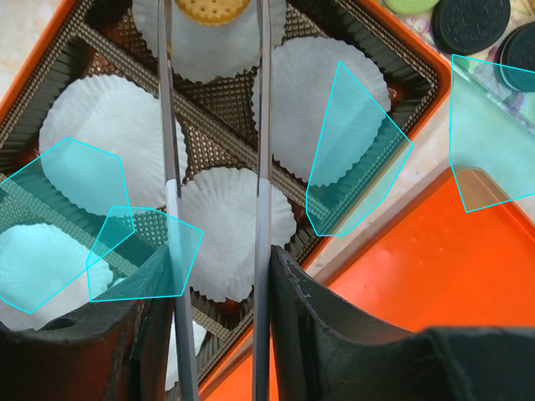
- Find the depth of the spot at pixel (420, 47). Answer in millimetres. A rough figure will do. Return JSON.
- {"answer_mm": 208}
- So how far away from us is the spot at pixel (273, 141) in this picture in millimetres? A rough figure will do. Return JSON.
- {"answer_mm": 249}
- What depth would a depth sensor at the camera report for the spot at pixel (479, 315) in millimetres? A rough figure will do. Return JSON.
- {"answer_mm": 304}
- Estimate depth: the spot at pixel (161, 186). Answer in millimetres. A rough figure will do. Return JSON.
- {"answer_mm": 247}
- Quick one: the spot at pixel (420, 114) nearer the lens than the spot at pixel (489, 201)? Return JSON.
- {"answer": true}
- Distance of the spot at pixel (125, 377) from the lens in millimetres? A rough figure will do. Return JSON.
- {"answer_mm": 66}
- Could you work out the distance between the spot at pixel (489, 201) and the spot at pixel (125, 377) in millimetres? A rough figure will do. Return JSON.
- {"answer_mm": 295}
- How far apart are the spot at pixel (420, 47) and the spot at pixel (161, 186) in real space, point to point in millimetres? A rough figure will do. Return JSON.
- {"answer_mm": 180}
